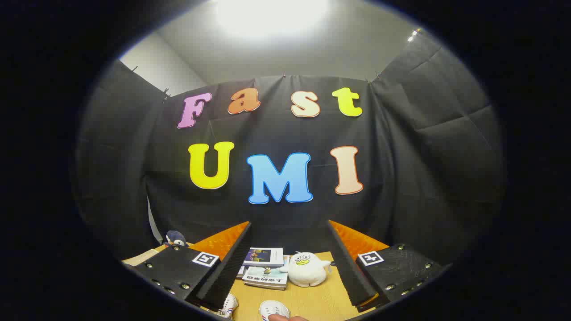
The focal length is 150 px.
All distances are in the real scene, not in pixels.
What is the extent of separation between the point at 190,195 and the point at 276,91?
103.7cm

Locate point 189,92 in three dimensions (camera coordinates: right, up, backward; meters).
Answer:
(-0.978, 0.821, -0.980)

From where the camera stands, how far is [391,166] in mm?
775

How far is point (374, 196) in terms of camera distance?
0.801 meters

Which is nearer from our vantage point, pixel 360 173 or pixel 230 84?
pixel 360 173

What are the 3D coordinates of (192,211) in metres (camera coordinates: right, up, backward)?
(-0.657, -0.350, -0.771)

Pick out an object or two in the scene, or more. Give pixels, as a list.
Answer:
- book [266,277]

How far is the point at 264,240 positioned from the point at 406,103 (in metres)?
1.371

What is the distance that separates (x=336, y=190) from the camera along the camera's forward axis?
81.3 cm

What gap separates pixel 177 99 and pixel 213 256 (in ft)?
5.276

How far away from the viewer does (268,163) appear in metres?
0.840

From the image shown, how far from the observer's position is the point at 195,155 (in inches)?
33.25

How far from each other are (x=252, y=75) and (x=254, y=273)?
113.72 inches

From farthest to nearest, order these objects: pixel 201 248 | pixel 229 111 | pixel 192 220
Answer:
pixel 229 111, pixel 192 220, pixel 201 248

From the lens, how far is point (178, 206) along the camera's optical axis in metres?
0.773

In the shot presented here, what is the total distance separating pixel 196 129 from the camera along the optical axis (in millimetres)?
890

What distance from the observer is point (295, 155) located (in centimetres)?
85.2

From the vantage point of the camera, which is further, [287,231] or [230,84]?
[230,84]
